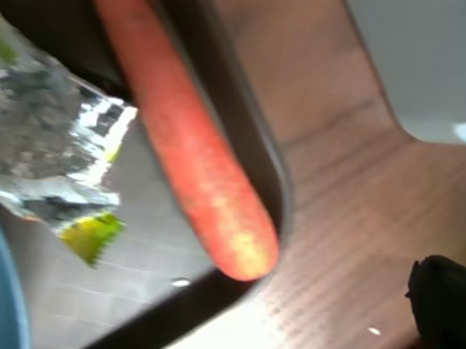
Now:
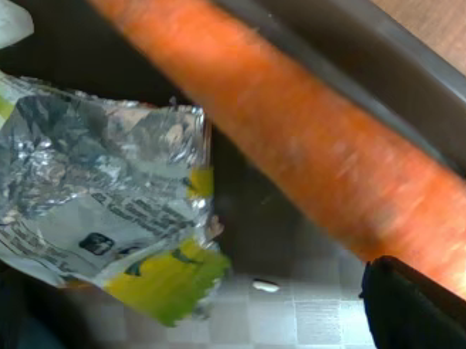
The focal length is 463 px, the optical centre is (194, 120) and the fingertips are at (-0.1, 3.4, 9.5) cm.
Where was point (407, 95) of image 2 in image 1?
[243, 135]
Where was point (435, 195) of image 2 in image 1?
[244, 192]
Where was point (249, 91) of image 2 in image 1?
[174, 103]
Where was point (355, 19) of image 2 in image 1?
[239, 84]
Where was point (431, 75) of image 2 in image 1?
[257, 129]
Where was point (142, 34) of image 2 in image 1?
[127, 43]
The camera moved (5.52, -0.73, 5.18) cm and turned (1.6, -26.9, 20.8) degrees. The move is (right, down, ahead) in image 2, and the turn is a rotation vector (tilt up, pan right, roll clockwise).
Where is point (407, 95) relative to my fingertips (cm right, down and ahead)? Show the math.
Same point in image 1: (243, 135)
Lens distortion: small
Without the rotation = (243, 135) rotated by (-1.6, 26.9, -20.8) degrees = (494, 85)
Disparity in x = 494 - 407 = 87 px
Pixels from centre = 494 - 194 = 300 px
Depth = (focal length * move right - pixels from centre * move ahead) / disparity = (463 * 5.52 - 300 * 5.18) / 87 = (2555.76 - 1554) / 87 = 1001.76 / 87 = 11.5 cm
Right of the camera = (x - centre x) * depth / focal length = (407 - 194) * 11.5 / 463 = 5.3 cm
Down from the camera = (y - centre y) * depth / focal length = (95 - 120) * 11.5 / 463 = -0.6 cm
Offset = (right, down, depth) - fingertips = (5.3, -0.6, 11.5) - (-0.1, 3.4, 9.5) = (5.4, -4.0, 2.0) cm
Between the fingers? no
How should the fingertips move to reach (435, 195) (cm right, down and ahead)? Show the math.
Same point in image 1: (244, 192)
Lens distortion: small
Without the rotation = (244, 192) rotated by (-1.6, 26.9, -20.8) degrees = (523, 149)
Disparity in x = 523 - 435 = 88 px
Pixels from centre = 523 - 194 = 329 px
Depth = (focal length * move right - pixels from centre * move ahead) / disparity = (463 * 5.52 - 329 * 5.18) / 88 = (2555.76 - 1704.22) / 88 = 851.54 / 88 = 9.7 cm
Right of the camera = (x - centre x) * depth / focal length = (435 - 194) * 9.7 / 463 = 5.0 cm
Down from the camera = (y - centre y) * depth / focal length = (195 - 120) * 9.7 / 463 = 1.6 cm
Offset = (right, down, depth) - fingertips = (5.0, 1.6, 9.7) - (-0.1, 3.4, 9.5) = (5.1, -1.8, 0.2) cm
Between the fingers? no
